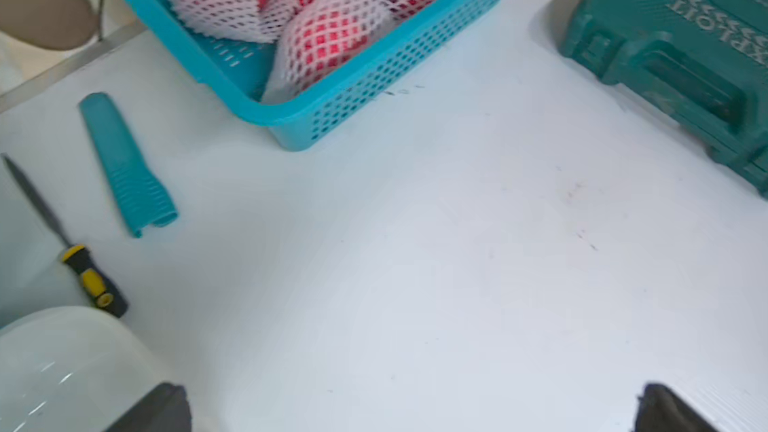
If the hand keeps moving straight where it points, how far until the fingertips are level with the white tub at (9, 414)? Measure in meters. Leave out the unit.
0.108
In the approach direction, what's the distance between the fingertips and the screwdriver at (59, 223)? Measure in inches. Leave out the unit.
8.4
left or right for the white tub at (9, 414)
left
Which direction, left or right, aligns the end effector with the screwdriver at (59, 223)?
left
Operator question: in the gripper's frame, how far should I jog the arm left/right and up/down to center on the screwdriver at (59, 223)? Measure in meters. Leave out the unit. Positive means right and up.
[-0.259, -0.109]
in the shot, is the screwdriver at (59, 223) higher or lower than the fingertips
higher
